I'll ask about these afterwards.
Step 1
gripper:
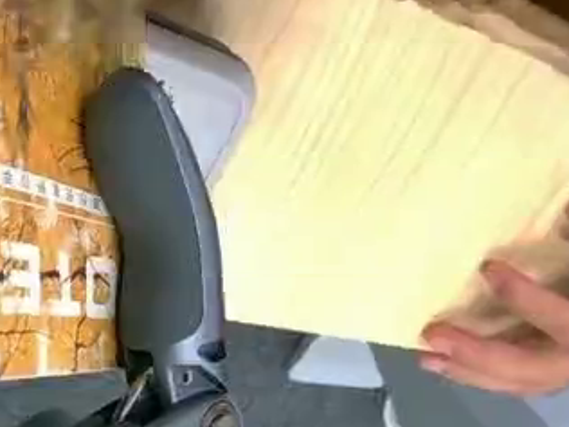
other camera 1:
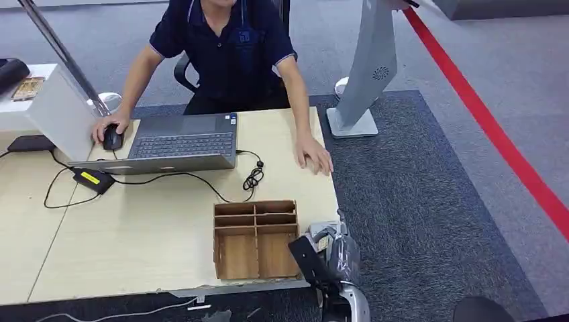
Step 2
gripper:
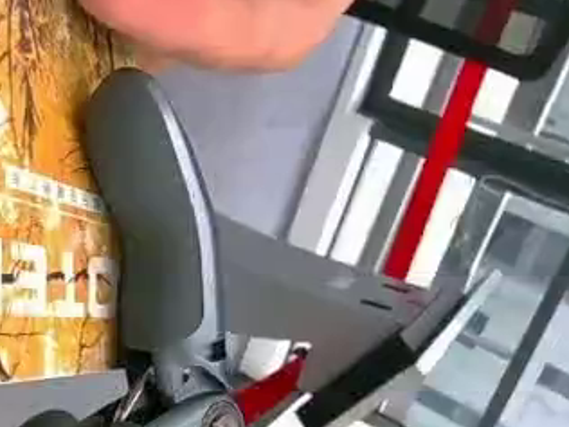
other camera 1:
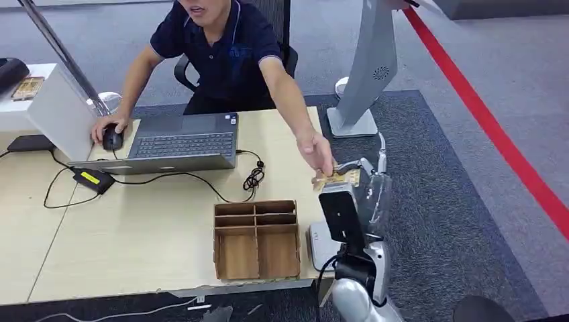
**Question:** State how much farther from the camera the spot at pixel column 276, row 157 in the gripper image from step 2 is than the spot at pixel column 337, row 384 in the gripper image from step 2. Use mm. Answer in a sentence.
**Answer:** The depth gap between the spot at pixel column 337, row 384 in the gripper image from step 2 and the farther spot at pixel column 276, row 157 in the gripper image from step 2 is 2049mm.

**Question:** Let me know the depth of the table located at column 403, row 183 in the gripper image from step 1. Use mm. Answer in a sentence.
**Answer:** The table located at column 403, row 183 in the gripper image from step 1 appears at a camera distance of 309mm.

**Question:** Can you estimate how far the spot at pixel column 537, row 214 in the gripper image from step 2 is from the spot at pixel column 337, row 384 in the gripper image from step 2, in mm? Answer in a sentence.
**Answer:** The distance from the spot at pixel column 337, row 384 in the gripper image from step 2 to the spot at pixel column 537, row 214 in the gripper image from step 2 is 2558mm.

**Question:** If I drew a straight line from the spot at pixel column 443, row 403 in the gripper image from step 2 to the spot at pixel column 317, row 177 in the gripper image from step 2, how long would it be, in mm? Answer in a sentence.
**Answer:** The vector from the spot at pixel column 443, row 403 in the gripper image from step 2 to the spot at pixel column 317, row 177 in the gripper image from step 2 has a length of 1217mm.

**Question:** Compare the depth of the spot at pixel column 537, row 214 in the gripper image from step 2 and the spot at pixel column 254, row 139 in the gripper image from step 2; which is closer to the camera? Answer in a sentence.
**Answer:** Weighing the spot at pixel column 537, row 214 in the gripper image from step 2 against the spot at pixel column 254, row 139 in the gripper image from step 2 for camera distance, the nearer is the spot at pixel column 254, row 139 in the gripper image from step 2.

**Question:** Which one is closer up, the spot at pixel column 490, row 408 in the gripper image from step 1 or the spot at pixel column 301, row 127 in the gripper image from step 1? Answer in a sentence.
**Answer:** For the spot at pixel column 490, row 408 in the gripper image from step 1 versus the spot at pixel column 301, row 127 in the gripper image from step 1, closer to the camera is the spot at pixel column 301, row 127 in the gripper image from step 1.

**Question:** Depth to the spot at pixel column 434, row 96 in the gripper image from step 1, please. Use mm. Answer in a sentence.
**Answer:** From where the picture was taken, the spot at pixel column 434, row 96 in the gripper image from step 1 is about 294mm away.

